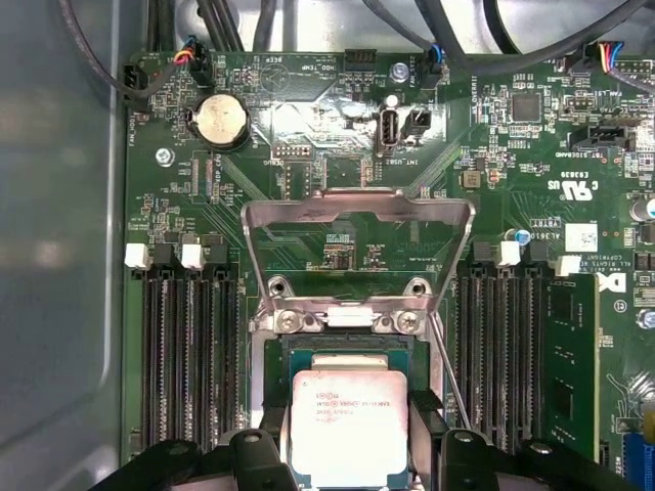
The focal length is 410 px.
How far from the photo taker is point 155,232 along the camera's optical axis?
0.538 feet

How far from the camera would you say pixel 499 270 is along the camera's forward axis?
156mm

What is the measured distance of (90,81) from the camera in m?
0.14

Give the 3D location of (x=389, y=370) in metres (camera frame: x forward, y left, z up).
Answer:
(0.149, -0.023, -0.044)

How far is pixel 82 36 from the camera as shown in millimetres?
129

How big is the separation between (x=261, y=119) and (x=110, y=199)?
68mm

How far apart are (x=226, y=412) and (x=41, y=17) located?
0.485 ft

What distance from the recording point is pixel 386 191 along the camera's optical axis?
164 mm

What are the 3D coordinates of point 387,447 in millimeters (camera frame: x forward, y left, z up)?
(146, -22, -71)

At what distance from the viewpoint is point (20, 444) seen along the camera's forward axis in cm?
11.4

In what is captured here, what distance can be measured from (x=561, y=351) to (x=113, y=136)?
0.19 meters

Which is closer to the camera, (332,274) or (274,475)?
(274,475)

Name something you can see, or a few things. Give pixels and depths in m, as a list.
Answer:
- socket (338, 320): 0.160 m
- cpu (350, 410): 0.145 m

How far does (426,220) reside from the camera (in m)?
0.16

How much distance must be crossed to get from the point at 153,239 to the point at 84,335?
43mm

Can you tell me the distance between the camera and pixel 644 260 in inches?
6.37

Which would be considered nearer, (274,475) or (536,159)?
(274,475)
